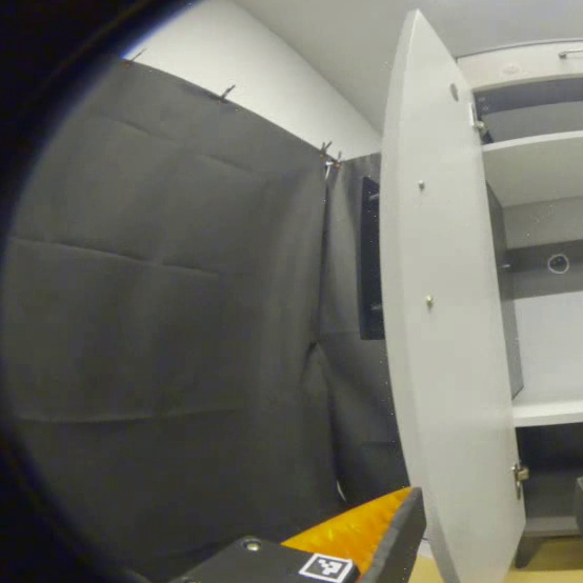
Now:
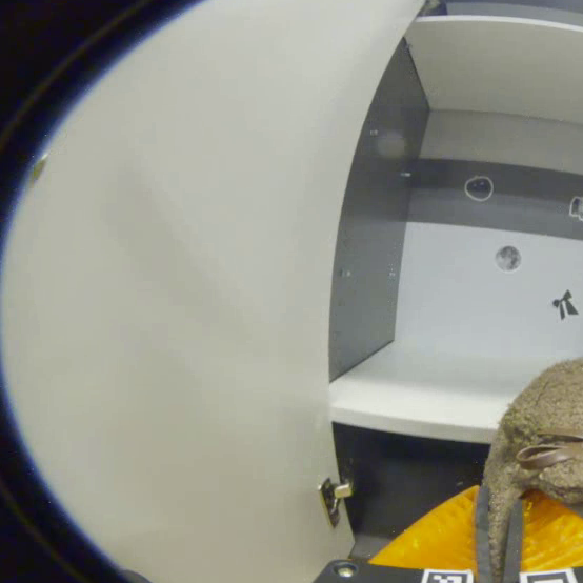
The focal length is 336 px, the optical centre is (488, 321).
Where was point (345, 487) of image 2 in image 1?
[524, 471]
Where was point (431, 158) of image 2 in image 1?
[517, 247]
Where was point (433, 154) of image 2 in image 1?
[516, 244]
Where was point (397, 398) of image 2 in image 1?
[549, 408]
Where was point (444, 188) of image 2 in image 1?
[533, 269]
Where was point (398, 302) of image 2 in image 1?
[522, 356]
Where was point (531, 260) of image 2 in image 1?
out of view
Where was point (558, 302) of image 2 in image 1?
out of view
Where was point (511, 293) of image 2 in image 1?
out of view
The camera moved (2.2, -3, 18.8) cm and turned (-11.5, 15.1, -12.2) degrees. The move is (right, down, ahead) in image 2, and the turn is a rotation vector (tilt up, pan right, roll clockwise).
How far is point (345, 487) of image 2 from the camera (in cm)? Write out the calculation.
Match in image 1: (524, 471)
Lens distortion: too large to triangulate
Depth by eye ≈ 24.6 cm
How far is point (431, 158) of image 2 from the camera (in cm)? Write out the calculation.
Match in image 1: (517, 247)
Lens distortion: too large to triangulate
Depth by eye ≈ 46.6 cm
